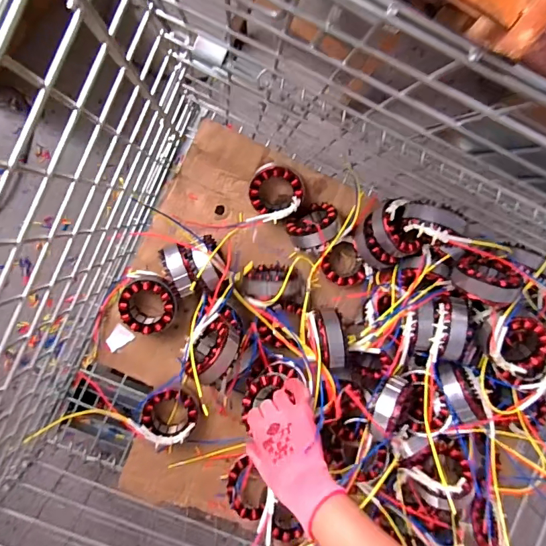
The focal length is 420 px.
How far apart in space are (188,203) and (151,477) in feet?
1.435

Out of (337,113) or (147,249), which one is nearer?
(337,113)

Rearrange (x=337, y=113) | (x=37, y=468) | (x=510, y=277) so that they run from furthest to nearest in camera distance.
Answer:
(x=37, y=468) → (x=510, y=277) → (x=337, y=113)

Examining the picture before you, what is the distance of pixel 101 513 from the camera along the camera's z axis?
2.146ft

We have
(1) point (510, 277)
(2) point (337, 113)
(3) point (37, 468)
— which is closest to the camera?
(2) point (337, 113)

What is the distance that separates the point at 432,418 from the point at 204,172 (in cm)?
51.0

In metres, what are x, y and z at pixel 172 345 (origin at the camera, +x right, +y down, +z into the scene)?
(-0.165, 0.108, 0.726)

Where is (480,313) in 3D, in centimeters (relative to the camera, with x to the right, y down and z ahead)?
(31.2, 5.2, 65.0)

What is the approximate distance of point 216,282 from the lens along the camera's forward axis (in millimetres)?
622

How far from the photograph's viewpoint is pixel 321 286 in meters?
0.720

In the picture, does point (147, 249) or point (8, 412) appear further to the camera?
point (147, 249)

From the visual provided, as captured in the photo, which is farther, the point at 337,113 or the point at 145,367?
the point at 145,367

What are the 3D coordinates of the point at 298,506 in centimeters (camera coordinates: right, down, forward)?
(2.7, 23.8, 49.5)

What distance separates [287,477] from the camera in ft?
1.669

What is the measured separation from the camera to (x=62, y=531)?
602 millimetres

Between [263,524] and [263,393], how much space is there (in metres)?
0.198

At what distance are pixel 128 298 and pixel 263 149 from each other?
31.0 cm

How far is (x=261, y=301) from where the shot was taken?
0.647m

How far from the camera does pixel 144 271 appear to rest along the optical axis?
26.98 inches

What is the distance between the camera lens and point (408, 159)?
18.00 inches

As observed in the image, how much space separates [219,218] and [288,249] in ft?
0.415

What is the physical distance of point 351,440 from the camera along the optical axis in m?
0.696

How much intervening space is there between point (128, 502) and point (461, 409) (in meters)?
0.506
